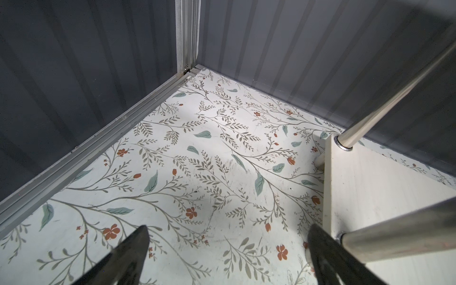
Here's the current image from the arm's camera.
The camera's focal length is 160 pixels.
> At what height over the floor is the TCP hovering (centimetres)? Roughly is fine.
12 centimetres
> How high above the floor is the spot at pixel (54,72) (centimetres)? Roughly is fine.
7 centimetres
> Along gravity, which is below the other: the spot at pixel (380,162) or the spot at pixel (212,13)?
the spot at pixel (380,162)
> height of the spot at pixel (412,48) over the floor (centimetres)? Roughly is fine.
18 centimetres
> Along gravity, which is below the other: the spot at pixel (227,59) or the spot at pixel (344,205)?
the spot at pixel (227,59)
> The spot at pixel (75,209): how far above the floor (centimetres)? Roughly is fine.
0 centimetres
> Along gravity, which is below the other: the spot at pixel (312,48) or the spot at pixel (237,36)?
the spot at pixel (237,36)
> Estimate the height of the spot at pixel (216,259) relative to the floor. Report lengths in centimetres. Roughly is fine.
0 centimetres
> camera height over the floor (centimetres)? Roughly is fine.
23 centimetres
